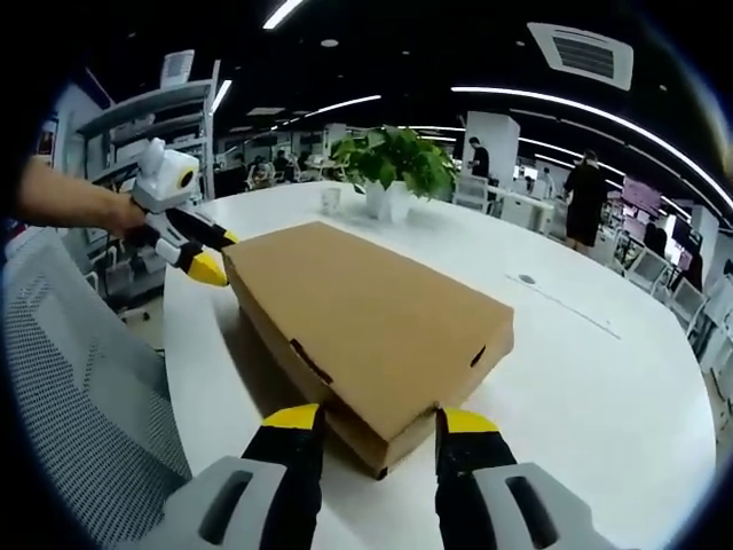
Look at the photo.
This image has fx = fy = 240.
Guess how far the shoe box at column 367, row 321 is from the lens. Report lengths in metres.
0.153m
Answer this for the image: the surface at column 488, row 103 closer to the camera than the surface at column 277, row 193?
No
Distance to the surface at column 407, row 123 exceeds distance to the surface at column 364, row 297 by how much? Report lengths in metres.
4.801m
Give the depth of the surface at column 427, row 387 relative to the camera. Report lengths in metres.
0.115m
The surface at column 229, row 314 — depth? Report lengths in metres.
0.292m
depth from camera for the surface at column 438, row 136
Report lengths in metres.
5.172m
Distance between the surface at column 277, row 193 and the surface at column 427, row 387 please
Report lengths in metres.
1.381m
